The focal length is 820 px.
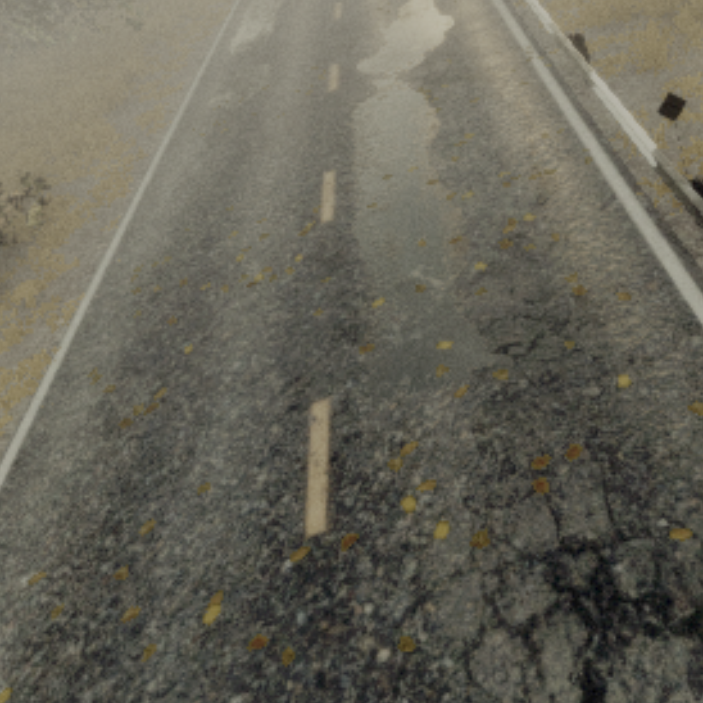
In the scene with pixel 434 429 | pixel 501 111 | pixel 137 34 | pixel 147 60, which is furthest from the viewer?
pixel 137 34

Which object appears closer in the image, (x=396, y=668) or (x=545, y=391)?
(x=396, y=668)

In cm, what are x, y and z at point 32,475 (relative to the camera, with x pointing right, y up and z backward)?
(-315, -114, -939)

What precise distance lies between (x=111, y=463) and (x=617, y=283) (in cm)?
526

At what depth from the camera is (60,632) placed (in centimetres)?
746

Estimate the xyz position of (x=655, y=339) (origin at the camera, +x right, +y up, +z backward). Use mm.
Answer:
(2680, 99, -7047)

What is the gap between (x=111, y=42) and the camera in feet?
88.5

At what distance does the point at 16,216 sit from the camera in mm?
15133

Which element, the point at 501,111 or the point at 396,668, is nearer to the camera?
the point at 396,668

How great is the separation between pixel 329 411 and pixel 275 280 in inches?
110

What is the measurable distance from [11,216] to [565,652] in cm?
1246

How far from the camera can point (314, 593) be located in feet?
21.5

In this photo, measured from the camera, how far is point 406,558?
21.1ft

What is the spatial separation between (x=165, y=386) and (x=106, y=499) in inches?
57.2

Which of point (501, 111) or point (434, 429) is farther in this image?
point (501, 111)

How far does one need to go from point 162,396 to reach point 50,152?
1259cm

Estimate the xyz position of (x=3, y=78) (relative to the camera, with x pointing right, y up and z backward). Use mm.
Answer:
(-11086, 8948, -27240)

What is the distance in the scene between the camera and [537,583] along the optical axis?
581 cm

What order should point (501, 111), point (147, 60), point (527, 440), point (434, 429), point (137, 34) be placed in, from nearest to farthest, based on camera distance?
point (527, 440) → point (434, 429) → point (501, 111) → point (147, 60) → point (137, 34)

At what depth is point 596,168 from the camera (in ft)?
31.4

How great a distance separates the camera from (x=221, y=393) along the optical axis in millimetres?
8961

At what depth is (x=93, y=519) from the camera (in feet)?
27.4

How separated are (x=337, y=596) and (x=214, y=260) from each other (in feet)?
19.9
